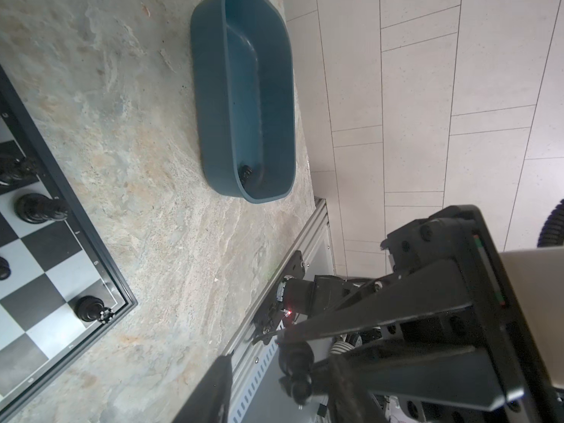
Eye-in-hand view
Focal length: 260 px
Point (x=461, y=317) sits 10.9 centimetres from the camera.
The distance between the camera and point (x=503, y=126) comes out to 51.5 centimetres.
The photo places point (x=506, y=128) at a depth of 51.4 centimetres.
When point (x=490, y=45) and point (x=193, y=345) are compared by camera distance, the farther is point (x=490, y=45).
Out of point (x=250, y=182) and point (x=146, y=368), the one further from the camera is point (x=250, y=182).
The actual distance between point (x=146, y=368) and point (x=461, y=317) is close to 30.5 centimetres.
Taking depth into account, point (x=506, y=128) and point (x=250, y=182) are 51.7 centimetres apart.
